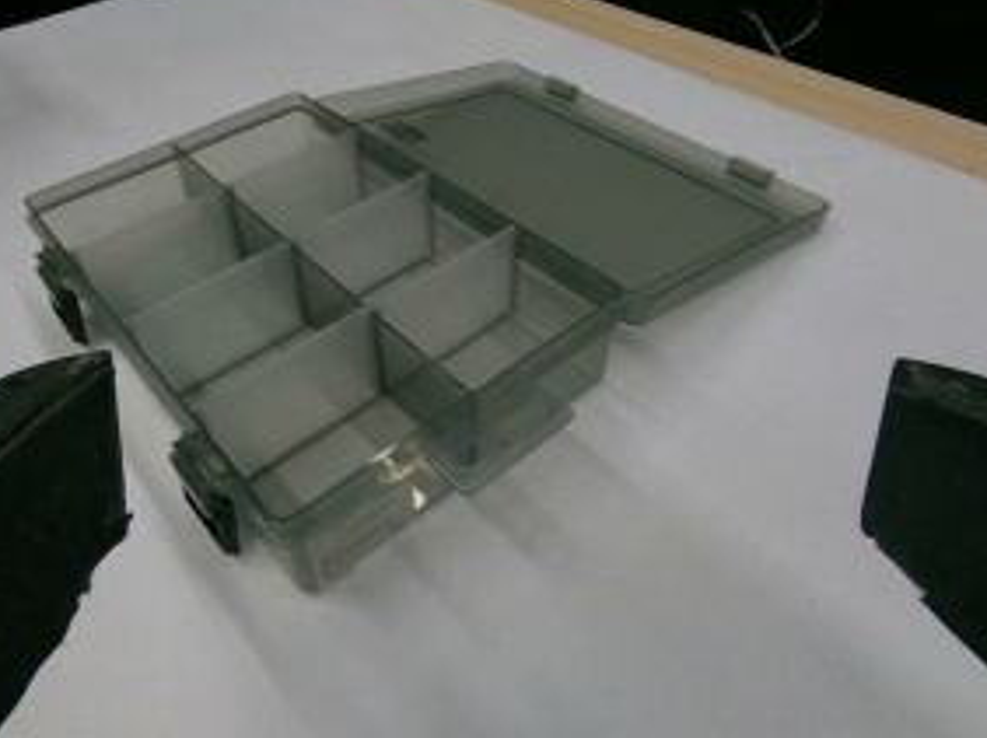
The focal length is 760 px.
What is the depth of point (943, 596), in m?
0.07
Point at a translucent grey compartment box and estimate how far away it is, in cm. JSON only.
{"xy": [362, 264], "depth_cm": 29.8}
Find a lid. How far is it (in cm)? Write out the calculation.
Location: (666, 211)
Opposite edges: (348, 94), (747, 265)
Apparent span = sqrt((747 - 348)^2 + (265 - 94)^2) = 434 px
True span ≈ 20.2 cm
Depth = focal length * true span / apparent span = 760 * 20.2 / 434 = 35.4 cm
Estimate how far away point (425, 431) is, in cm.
20.6
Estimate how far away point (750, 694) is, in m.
0.19
